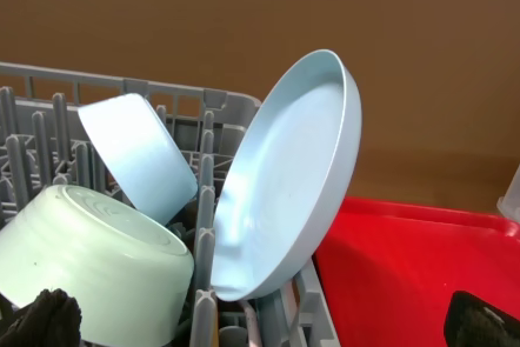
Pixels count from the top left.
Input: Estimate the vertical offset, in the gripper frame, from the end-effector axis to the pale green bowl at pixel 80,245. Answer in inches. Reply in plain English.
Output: The up/down move of the end effector in its own frame that lines it up with the pale green bowl at pixel 80,245 is 1.4 inches down.
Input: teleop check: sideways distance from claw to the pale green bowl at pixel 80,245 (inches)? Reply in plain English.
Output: The lateral offset of the pale green bowl at pixel 80,245 from the gripper fingertips is 3.4 inches to the left.
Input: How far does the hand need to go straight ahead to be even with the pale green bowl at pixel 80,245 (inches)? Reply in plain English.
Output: In the gripper's forward direction, the gap from the tips to the pale green bowl at pixel 80,245 measures 3.0 inches.
